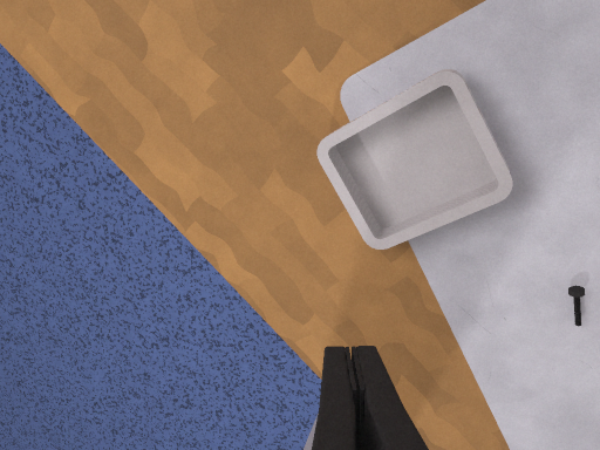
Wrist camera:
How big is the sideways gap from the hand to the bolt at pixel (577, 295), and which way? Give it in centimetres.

right 17.1

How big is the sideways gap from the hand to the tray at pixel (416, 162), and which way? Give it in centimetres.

right 6.8

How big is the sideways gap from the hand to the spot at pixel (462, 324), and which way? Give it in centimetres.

right 11.1

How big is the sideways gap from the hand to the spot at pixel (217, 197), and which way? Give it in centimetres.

left 8.0

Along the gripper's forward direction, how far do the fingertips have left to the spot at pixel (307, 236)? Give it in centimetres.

26.1

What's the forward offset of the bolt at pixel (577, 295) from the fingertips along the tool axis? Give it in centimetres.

19.1

